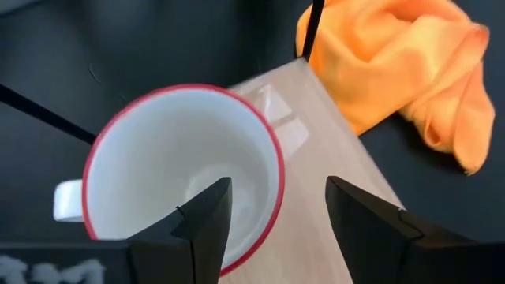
For the arm to point straight at the white mug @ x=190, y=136, its up/down shift in the gripper's own frame is 1.0 centimeters up.
The approach depth from the fingertips to the white mug is about 3.5 centimeters.
The left/right gap between the gripper fingers and the white mug measures 4.5 centimeters left.
